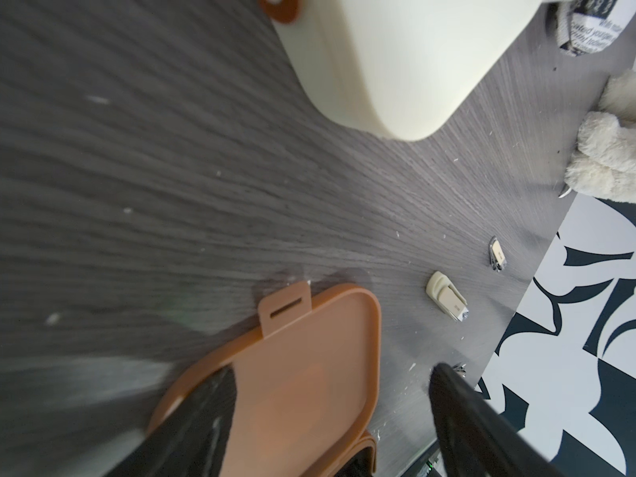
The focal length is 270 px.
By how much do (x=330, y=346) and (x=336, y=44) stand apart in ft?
0.367

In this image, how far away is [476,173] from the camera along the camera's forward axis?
0.178 metres

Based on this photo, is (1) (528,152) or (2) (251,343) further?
(1) (528,152)

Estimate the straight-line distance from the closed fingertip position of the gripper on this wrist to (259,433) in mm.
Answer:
44

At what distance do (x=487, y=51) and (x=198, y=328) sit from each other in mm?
122

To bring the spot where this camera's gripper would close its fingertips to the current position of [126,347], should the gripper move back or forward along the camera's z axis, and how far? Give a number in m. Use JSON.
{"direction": "back", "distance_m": 0.022}

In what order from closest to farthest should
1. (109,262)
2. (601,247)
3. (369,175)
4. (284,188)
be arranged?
(109,262) → (284,188) → (369,175) → (601,247)

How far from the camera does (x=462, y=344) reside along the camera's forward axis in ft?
1.161

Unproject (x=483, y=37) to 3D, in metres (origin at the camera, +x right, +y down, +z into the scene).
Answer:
(0.049, -0.055, 0.075)

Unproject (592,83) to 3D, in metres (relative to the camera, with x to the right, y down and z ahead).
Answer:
(0.323, -0.171, 0.297)

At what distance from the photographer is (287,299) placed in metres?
0.104

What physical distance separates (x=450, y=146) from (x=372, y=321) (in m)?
0.098

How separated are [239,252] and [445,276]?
167mm

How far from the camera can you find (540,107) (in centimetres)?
21.2

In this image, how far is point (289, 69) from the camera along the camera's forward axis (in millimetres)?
73

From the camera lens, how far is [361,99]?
6.1cm

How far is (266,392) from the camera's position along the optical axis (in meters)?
0.110

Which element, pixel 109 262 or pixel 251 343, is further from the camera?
pixel 251 343

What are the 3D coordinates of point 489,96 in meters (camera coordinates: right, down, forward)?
(0.100, -0.078, 0.150)

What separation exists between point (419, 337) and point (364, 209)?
0.533 ft

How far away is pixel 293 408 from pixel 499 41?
0.154m

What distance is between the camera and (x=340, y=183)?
0.333 ft

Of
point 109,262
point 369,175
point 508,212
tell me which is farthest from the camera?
point 508,212

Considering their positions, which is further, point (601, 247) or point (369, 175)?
point (601, 247)

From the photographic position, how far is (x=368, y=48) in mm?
52

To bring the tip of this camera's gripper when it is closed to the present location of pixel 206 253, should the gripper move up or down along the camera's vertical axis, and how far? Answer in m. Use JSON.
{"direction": "up", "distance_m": 0.044}

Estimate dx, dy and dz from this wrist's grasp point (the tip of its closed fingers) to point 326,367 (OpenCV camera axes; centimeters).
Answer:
(0.1, 1.1, 3.4)
